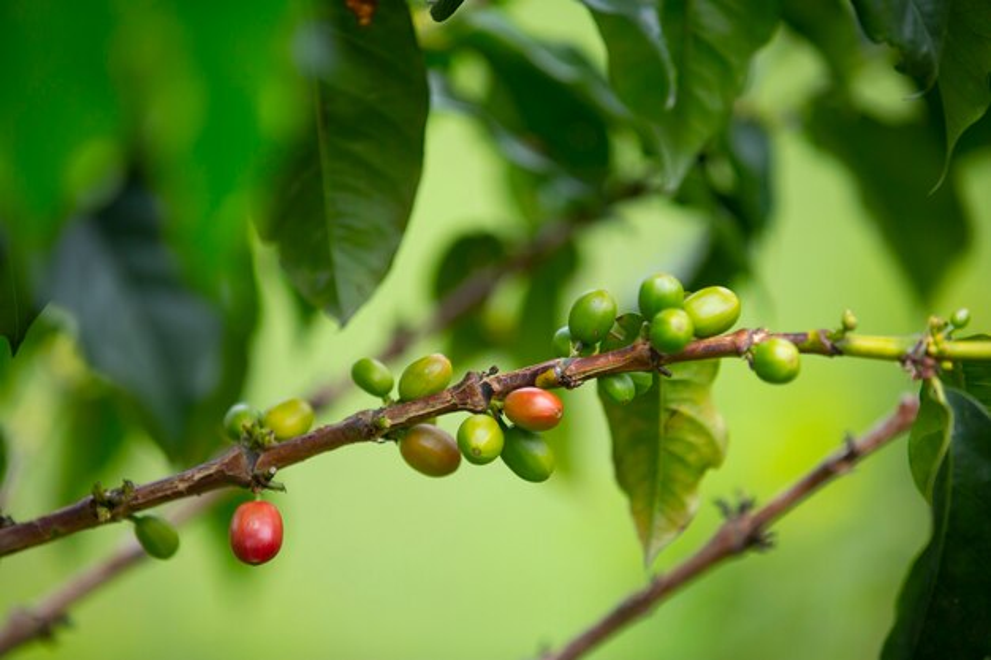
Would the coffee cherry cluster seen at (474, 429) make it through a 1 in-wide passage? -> no
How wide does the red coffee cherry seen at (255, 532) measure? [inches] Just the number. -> 0.4
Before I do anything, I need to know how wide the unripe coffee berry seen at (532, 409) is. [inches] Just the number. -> 0.4
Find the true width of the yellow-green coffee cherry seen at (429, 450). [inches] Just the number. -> 0.4
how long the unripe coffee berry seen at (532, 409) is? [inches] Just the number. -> 0.5
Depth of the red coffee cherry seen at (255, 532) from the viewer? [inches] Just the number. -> 15.2
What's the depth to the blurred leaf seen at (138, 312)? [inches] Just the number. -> 23.3
